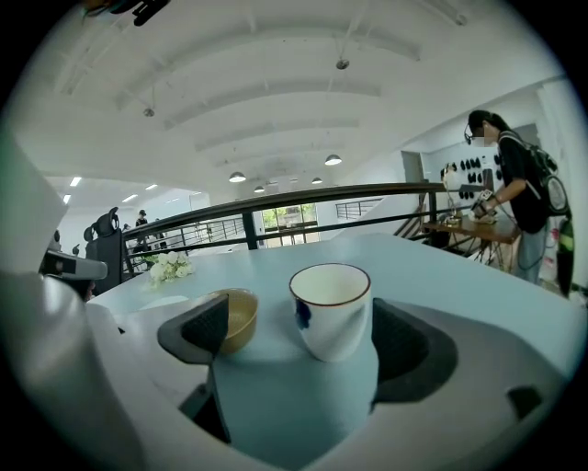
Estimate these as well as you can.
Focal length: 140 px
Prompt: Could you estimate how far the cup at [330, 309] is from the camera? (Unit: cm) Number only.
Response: 9

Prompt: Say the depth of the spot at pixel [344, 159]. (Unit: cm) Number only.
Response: 477

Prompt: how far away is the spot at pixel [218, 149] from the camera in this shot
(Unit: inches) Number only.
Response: 143

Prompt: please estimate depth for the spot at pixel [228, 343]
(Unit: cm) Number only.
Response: 12

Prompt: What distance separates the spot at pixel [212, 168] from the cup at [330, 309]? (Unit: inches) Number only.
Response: 224

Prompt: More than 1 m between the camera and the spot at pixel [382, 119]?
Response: yes

